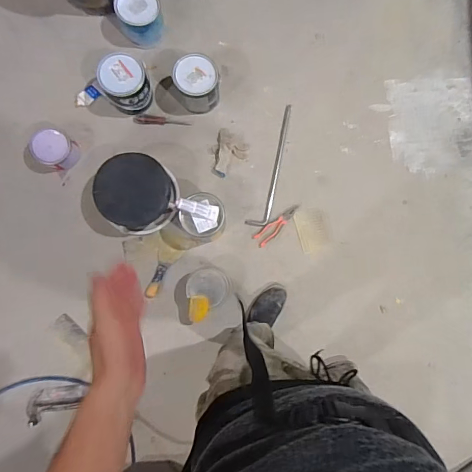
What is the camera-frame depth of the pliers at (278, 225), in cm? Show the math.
Edge pixels: (255, 239), (299, 205)
True size across the view ≈ 20.6 cm
Size in pixels = √((299 - 255)² + (239 - 205)²) = 56 px
Focal length ≈ 390 px
Depth = focal length · true size / size in pixels = 390 · 20.6 / 56 = 143.5 cm
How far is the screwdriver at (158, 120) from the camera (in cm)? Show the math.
Edge pixels: (133, 120), (189, 123)
True size across the view ≈ 21.4 cm
Size in pixels = √((189 - 133)² + (123 - 120)²) = 56 px
Depth = focal length · true size / size in pixels = 390 · 21.4 / 56 = 149.0 cm
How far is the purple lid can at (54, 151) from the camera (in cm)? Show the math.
Edge pixels: (33, 135), (74, 164)
True size across the view ≈ 17.8 cm
Size in pixels = √((74 - 33)² + (164 - 135)²) = 50 px
Depth = focal length · true size / size in pixels = 390 · 17.8 / 50 = 138.8 cm
